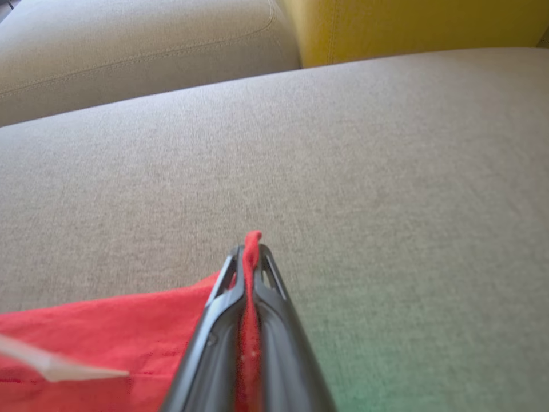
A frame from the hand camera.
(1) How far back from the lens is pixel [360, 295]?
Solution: Judging by eye, pixel [360, 295] is 12.7 centimeters from the camera.
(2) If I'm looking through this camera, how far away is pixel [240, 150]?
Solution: The depth of pixel [240, 150] is 18.3 centimeters.
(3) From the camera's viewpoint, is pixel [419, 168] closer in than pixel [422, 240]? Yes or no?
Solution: no
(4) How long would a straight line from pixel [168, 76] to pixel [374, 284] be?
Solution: Taking depth into account, pixel [168, 76] and pixel [374, 284] are 40.0 centimeters apart.
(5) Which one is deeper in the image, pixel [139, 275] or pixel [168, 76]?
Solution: Checking pixel [168, 76] against pixel [139, 275], the farther from the camera turns out to be pixel [168, 76].
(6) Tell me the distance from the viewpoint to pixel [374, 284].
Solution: Pixel [374, 284] has a depth from the camera of 13.0 centimeters.
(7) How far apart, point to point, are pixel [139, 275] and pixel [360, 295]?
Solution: The distance separating pixel [139, 275] and pixel [360, 295] is roughly 10.1 centimeters.
